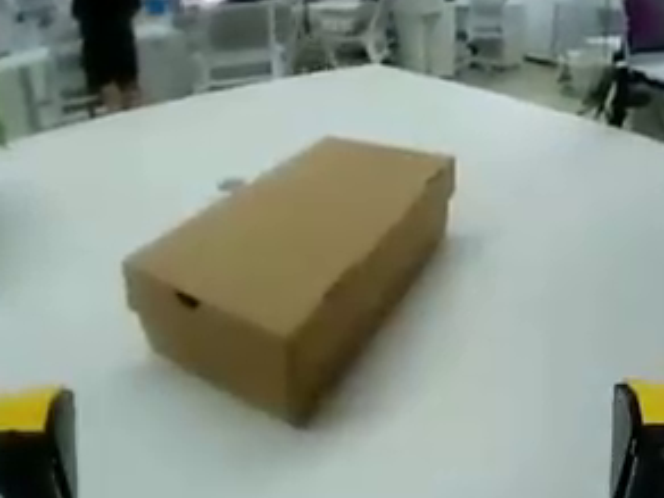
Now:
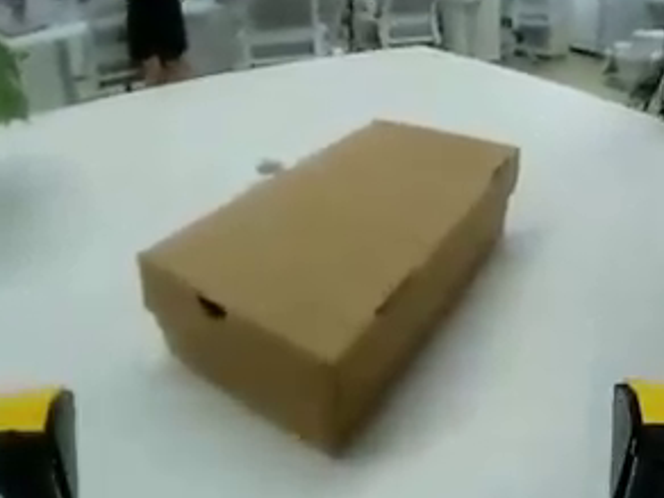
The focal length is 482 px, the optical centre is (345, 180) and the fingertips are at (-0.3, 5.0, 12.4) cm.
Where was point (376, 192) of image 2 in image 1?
[325, 200]
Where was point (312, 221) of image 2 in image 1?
[270, 227]
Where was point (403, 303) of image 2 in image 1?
[349, 291]
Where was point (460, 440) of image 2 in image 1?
[410, 410]
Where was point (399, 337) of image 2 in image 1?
[348, 319]
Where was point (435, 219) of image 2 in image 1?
[376, 221]
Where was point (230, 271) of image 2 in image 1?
[202, 271]
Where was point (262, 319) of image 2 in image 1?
[231, 306]
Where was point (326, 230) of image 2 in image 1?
[282, 234]
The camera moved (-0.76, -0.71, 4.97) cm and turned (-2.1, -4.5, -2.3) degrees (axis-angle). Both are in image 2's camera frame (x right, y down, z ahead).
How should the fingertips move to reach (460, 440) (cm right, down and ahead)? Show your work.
Match in image 1: (410, 410)
Lens distortion: too large to triangulate
Estimated depth ≈ 25.5 cm
Right of the camera ≈ 6.9 cm
Down from the camera ≈ 15.7 cm
Offset = (right, down, depth) - fingertips = (6.9, 15.7, 25.5) - (-0.3, 5.0, 12.4) = (7.2, 10.7, 13.1) cm
Would closing now pinch that exact spot? no
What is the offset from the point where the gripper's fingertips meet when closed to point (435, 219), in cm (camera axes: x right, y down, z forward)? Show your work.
Match in image 1: (376, 221)
Lens distortion: small
Without the rotation = (376, 221) rotated by (2.1, 4.5, 2.3) degrees = (413, 205)
Shift in x = 413 - 435 = -22 px
Pixels from centre = 413 - 345 = 68 px
Depth = (focal length · move right - pixels from centre · move ahead) / shift = (482 · (-0.76) - 68 · 4.97) / (-22) = (-366.32 - 337.96) / (-22) = -704.28 / (-22) = 32.0 cm
Right of the camera = (x - centre x) · depth / focal length = (435 - 345) · 32.0 / 482 = 6.0 cm
Down from the camera = (y - centre y) · depth / focal length = (219 - 180) · 32.0 / 482 = 2.6 cm
Offset = (right, down, depth) - fingertips = (6.0, 2.6, 32.0) - (-0.3, 5.0, 12.4) = (6.3, -2.4, 19.6) cm
Would closing now pinch that exact spot? no
